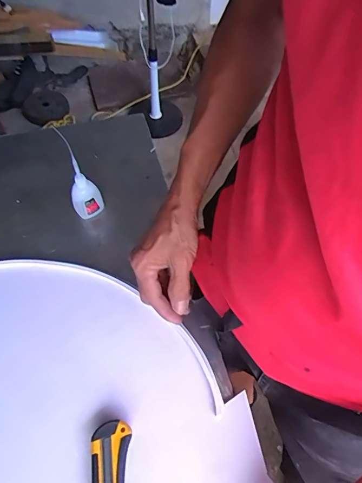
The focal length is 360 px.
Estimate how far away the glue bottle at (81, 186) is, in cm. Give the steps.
Opposite edges: (56, 127), (87, 219)
True size ~ 14.0 cm
Apparent size = sqrt((87 - 56)**2 + (219 - 127)**2) = 97 px
Distance from the camera = focal length * true size / apparent size = 360 * 14.0 / 97 = 52.0 cm
